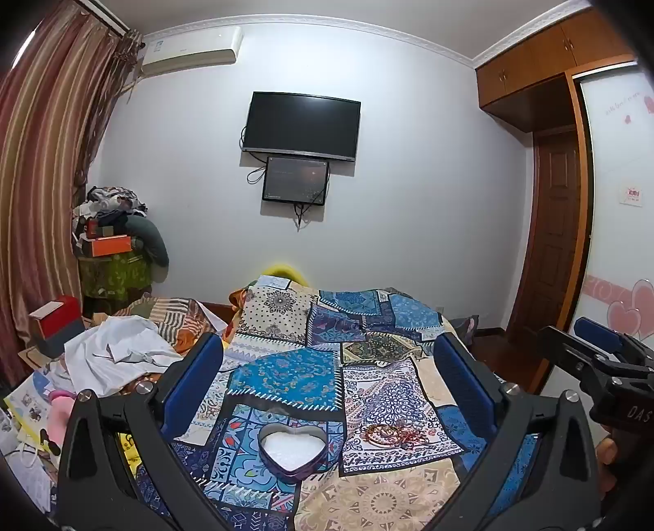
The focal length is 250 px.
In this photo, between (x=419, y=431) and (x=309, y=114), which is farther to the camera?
(x=309, y=114)

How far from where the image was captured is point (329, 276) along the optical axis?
68.59 inches

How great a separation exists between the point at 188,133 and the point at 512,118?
8.750 feet

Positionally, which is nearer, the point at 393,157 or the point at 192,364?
the point at 192,364

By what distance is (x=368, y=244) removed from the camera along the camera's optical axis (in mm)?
1719

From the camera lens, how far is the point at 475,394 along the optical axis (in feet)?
0.221

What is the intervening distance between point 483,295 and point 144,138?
3.113 metres

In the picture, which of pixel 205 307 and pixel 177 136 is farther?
pixel 177 136

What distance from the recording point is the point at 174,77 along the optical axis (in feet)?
4.214

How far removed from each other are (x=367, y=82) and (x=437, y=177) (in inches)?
34.74

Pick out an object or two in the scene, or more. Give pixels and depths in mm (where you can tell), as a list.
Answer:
- patchwork bedspread (286, 372): 497 mm
- red box (55, 323)
- wooden door (548, 278)
- purple heart-shaped tin (292, 449): 281 mm
- TV (301, 125): 1438 mm

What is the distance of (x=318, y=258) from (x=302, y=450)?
145.6 centimetres

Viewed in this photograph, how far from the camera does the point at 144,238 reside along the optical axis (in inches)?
51.65

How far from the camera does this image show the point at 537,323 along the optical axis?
4.999 feet

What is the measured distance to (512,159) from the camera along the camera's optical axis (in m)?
1.691

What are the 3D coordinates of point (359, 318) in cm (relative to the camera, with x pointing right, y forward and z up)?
(12.3, 93.7, -20.9)

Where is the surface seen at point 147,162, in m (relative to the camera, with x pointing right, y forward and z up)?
(-1.346, 1.413, 0.754)

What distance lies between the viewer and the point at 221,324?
3.444 ft
